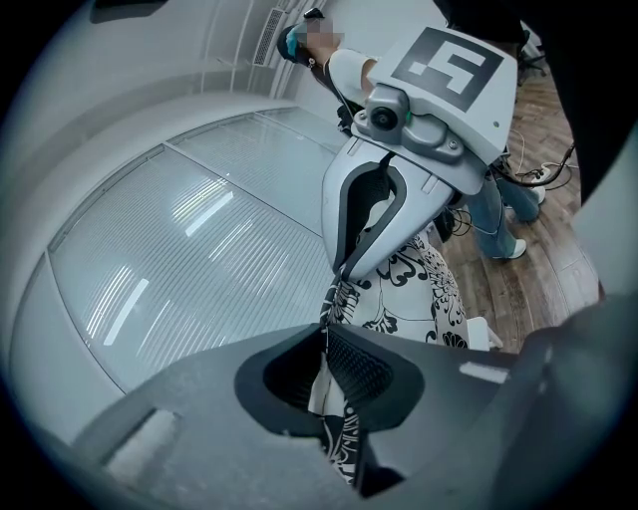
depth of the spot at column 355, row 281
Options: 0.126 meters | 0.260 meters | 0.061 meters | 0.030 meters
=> 0.126 meters
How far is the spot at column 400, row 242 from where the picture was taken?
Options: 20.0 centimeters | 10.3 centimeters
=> 10.3 centimeters
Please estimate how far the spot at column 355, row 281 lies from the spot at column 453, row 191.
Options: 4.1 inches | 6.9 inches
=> 4.1 inches
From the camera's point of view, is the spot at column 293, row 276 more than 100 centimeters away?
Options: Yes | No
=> No
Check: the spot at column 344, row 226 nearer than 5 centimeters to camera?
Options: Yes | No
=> No
